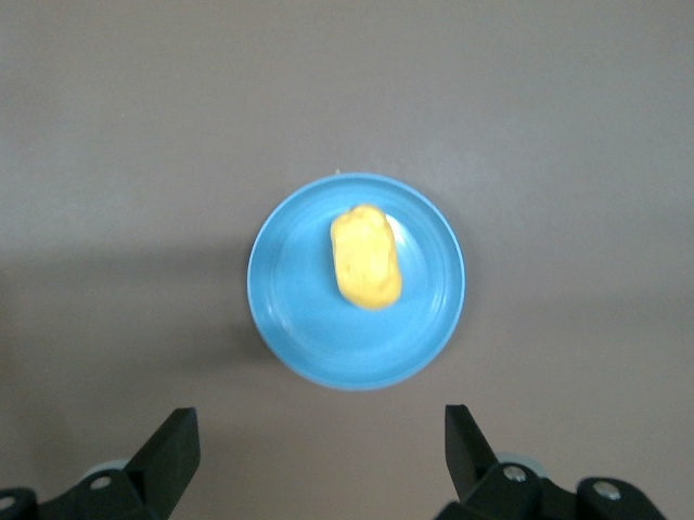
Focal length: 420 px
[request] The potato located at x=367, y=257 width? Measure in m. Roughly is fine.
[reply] 0.05 meters
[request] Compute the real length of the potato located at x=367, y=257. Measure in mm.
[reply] 92 millimeters
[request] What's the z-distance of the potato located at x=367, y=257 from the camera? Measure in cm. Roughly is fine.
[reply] 36 centimeters
